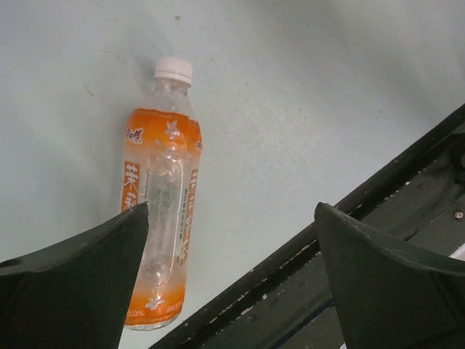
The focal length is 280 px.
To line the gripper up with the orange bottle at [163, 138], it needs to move 5.1cm to the left.
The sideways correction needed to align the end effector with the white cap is 4.9cm to the left.
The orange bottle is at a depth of 21.1cm.
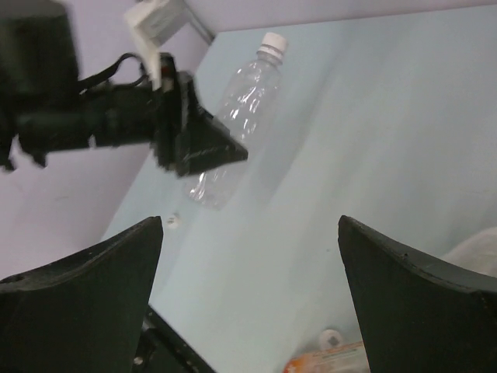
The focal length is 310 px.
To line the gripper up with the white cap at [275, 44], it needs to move 2.9cm to the right.
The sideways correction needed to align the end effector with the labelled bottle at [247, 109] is 0.4cm to the left.
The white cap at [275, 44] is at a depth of 35.6cm.
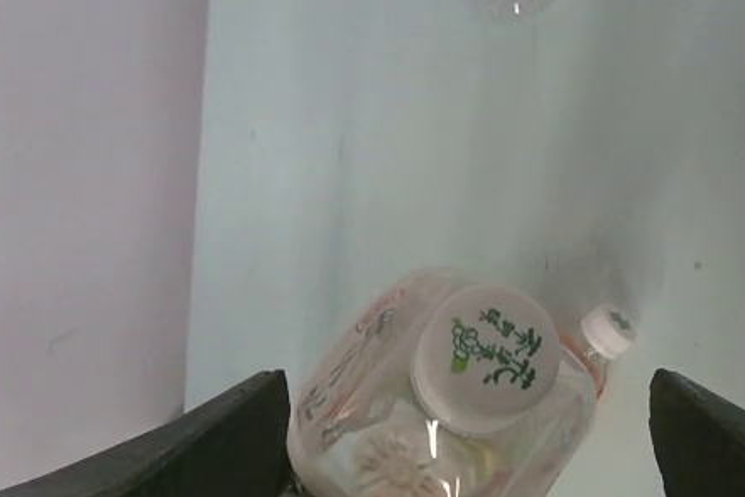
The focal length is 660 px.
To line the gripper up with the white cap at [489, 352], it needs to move 0.5cm to the right.
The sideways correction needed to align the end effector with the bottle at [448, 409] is 0.4cm to the left.
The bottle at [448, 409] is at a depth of 14.1cm.
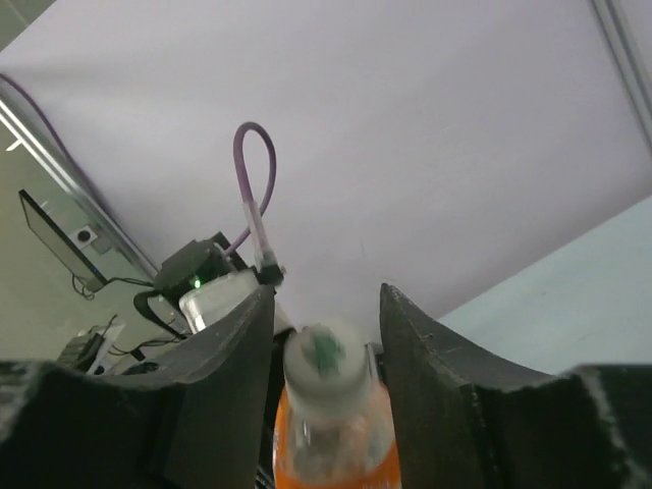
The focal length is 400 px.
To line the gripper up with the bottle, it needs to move 0.2cm to the right.
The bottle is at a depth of 13.8cm.
